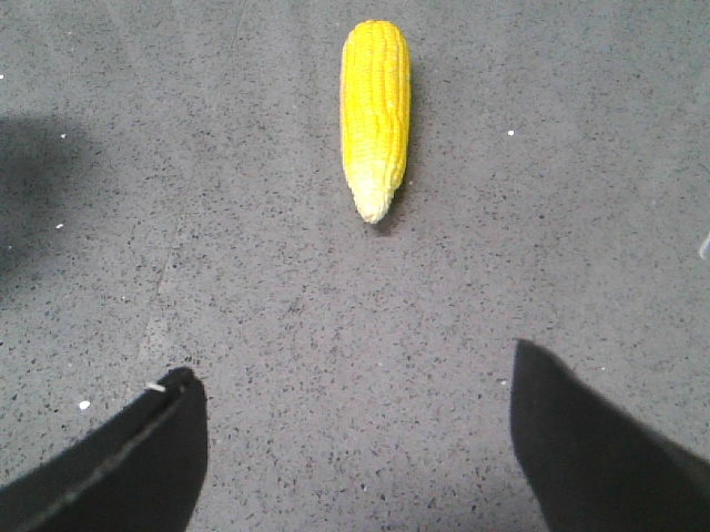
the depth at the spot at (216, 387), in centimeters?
29 centimeters
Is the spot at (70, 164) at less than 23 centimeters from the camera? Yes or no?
no
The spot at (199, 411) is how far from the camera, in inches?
4 inches
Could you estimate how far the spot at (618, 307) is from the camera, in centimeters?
31 centimeters
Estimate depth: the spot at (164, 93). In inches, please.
18 inches
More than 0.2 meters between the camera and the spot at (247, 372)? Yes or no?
yes
